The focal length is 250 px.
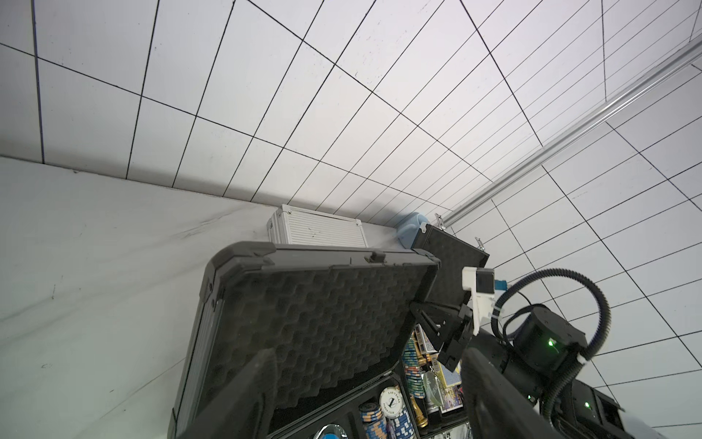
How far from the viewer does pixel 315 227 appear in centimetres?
49.0

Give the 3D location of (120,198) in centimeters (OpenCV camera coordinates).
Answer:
(-33.8, -2.8, 34.8)

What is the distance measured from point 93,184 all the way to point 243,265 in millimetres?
315

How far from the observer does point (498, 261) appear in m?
0.773

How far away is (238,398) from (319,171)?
1.566 feet

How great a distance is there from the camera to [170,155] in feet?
1.268

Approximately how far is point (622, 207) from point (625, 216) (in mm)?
20

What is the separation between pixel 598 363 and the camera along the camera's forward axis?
1.915 ft

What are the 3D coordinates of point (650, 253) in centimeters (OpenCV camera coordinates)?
(65.6, 7.2, 55.1)

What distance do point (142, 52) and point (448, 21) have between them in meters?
0.392

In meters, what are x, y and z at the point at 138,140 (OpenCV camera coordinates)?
(-0.317, -0.106, 0.353)

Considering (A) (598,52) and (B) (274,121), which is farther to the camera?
(A) (598,52)

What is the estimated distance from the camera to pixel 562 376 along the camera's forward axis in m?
0.312

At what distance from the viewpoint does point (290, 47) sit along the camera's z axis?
1.051ft

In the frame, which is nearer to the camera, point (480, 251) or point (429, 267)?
point (429, 267)

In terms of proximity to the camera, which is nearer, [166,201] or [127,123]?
[127,123]

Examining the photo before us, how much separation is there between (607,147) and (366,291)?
73.3 centimetres

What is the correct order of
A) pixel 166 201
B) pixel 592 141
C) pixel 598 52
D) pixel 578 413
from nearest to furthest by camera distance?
pixel 578 413
pixel 166 201
pixel 598 52
pixel 592 141

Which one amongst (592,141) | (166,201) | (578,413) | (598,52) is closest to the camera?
(578,413)

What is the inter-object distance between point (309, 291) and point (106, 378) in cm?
22.3

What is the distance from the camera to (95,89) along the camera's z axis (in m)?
0.290

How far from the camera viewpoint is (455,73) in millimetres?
429

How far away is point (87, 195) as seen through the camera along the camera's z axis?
32.5 cm
